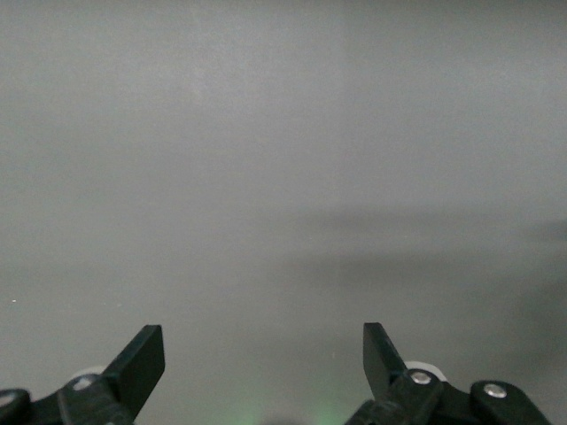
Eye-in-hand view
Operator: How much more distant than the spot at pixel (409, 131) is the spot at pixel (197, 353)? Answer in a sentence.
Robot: Taking the spot at pixel (409, 131) as the reference, the spot at pixel (197, 353) is farther away by 10.4 centimetres.
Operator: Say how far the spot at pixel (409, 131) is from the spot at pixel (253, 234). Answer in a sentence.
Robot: Going straight from the spot at pixel (409, 131) to the spot at pixel (253, 234) covers 29.2 centimetres.
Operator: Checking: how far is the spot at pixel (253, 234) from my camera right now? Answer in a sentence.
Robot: Seen from the camera, the spot at pixel (253, 234) lies at a depth of 56.6 centimetres.
